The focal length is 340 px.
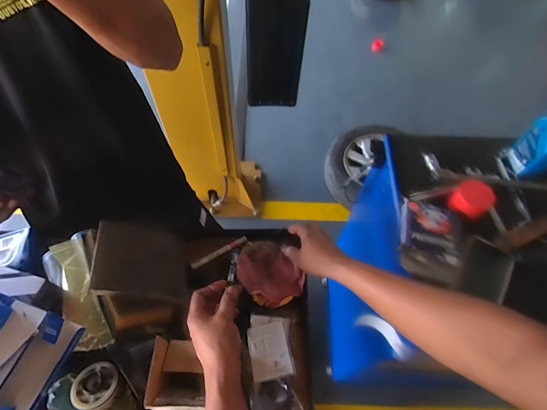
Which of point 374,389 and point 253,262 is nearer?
point 253,262

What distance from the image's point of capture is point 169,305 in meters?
0.619

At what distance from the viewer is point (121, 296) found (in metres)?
0.571

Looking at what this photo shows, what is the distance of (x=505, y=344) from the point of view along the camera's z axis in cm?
34.5

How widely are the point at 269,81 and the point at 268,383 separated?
971 millimetres

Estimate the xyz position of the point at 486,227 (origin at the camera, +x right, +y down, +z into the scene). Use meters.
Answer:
(0.387, 0.042, 0.622)

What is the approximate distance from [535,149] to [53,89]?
0.870 meters

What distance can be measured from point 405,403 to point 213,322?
43.17 inches

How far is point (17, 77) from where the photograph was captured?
49.5 cm

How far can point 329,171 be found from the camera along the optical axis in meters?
1.785

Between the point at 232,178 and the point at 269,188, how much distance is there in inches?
15.32

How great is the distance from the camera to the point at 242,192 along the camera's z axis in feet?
5.517

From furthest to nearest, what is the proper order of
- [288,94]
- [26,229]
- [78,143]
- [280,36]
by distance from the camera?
[288,94]
[280,36]
[26,229]
[78,143]

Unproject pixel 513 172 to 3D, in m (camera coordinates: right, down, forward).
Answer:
(0.492, -0.065, 0.707)

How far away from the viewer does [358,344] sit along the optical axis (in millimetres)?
1246

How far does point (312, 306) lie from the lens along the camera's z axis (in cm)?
131.2

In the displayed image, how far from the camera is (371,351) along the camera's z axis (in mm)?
1224

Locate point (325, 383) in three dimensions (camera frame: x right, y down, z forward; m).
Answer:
(0.202, 0.700, 1.285)

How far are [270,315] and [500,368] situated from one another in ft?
1.368

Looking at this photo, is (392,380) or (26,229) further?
(392,380)

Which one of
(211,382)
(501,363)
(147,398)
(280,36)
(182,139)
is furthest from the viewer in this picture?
(182,139)

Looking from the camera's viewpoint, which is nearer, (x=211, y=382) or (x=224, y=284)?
(x=211, y=382)

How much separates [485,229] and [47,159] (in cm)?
79.4
